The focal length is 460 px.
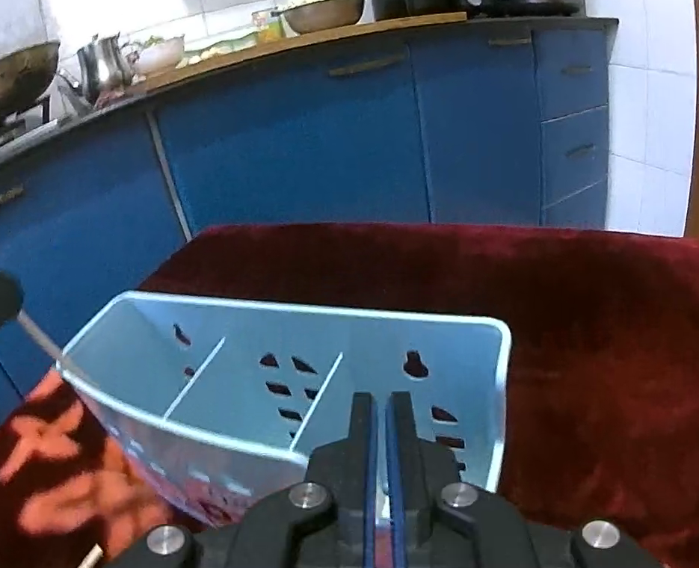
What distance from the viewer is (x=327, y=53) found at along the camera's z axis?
68.2cm

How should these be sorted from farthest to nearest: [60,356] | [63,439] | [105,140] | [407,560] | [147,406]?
[105,140], [63,439], [147,406], [60,356], [407,560]

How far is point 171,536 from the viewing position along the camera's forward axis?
0.065 meters

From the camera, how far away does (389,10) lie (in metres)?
0.983

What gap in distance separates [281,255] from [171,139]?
0.997 ft

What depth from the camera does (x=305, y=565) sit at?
0.064 metres

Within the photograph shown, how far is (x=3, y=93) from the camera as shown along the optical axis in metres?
0.559

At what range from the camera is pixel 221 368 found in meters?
0.202

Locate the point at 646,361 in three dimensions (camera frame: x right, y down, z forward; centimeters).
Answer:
(18.2, 4.7, 23.7)

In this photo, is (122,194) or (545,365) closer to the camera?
(545,365)

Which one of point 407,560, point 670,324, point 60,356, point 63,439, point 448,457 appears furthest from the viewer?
point 63,439

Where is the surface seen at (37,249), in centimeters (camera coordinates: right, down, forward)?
(-45.4, -5.1, 55.2)

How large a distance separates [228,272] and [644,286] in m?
0.379

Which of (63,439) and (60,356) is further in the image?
(63,439)

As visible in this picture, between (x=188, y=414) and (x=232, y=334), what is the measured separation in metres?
0.042

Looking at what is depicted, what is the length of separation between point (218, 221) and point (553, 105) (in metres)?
0.866

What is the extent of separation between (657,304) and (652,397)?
0.094m

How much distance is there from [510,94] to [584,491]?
943 mm

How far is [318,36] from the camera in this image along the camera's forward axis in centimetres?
64.1

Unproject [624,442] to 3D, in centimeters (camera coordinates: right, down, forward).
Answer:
(14.3, 8.3, 19.8)

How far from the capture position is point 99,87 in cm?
83.7

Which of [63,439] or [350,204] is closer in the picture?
[63,439]

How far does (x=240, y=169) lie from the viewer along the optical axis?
0.685 m
